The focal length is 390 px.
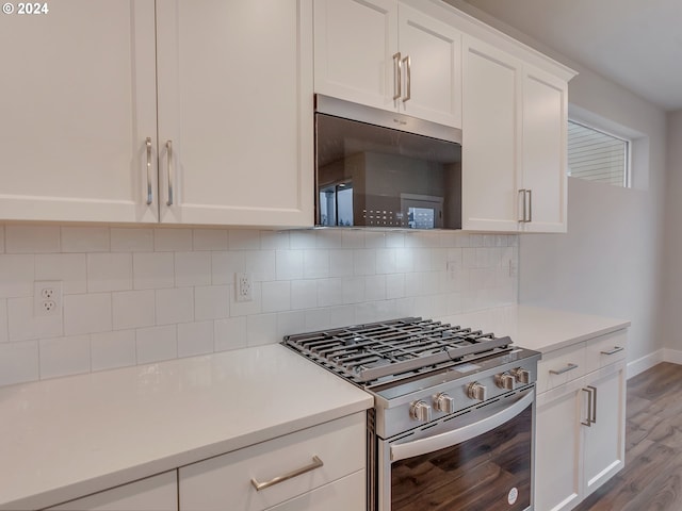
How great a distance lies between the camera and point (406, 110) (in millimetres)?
1526

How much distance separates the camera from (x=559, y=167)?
2.22 metres

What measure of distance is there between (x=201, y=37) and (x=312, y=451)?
1.18 metres

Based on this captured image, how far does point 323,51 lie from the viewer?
4.35 feet

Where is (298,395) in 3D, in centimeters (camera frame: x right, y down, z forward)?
(-12, 39, 108)

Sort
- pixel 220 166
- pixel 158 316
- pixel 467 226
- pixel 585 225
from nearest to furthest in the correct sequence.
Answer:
pixel 220 166
pixel 158 316
pixel 467 226
pixel 585 225

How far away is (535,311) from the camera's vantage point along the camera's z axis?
2375 mm

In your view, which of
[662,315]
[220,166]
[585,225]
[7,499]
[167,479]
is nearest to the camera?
[7,499]

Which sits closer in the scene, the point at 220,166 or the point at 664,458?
the point at 220,166

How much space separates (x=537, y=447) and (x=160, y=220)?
167 centimetres

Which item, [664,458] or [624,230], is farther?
[624,230]

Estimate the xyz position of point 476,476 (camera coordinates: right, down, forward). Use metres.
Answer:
(0.46, 0.75, 1.32)

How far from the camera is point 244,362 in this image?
1373 millimetres

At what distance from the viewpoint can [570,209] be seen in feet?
9.95

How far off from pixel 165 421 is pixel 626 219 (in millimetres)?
4156

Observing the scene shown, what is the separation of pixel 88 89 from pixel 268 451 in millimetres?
1000

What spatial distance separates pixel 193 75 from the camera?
1.11 metres

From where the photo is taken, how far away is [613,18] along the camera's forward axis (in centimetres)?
240

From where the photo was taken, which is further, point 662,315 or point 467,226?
point 662,315

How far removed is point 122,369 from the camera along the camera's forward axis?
4.25ft

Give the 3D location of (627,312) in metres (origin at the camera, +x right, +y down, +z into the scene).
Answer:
(2.71, 0.54, 3.69)

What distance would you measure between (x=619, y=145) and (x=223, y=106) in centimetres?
416

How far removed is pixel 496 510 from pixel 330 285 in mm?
1048
